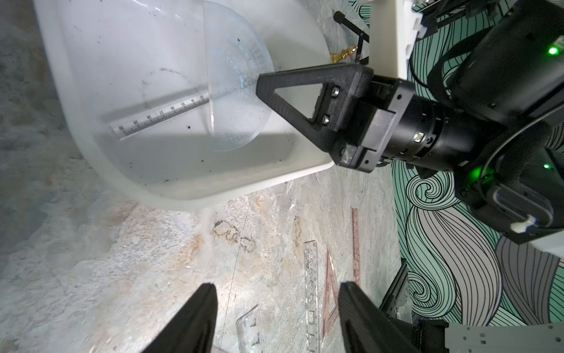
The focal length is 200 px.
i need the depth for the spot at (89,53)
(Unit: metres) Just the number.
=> 0.13
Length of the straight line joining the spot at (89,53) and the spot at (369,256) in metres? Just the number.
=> 0.53
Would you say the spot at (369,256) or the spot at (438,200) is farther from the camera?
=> spot at (438,200)
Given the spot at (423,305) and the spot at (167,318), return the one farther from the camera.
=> spot at (423,305)
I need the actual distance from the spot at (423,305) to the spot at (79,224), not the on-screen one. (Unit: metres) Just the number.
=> 0.94
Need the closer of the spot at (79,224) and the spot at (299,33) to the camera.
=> spot at (79,224)
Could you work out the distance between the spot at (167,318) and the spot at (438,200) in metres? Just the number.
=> 0.77
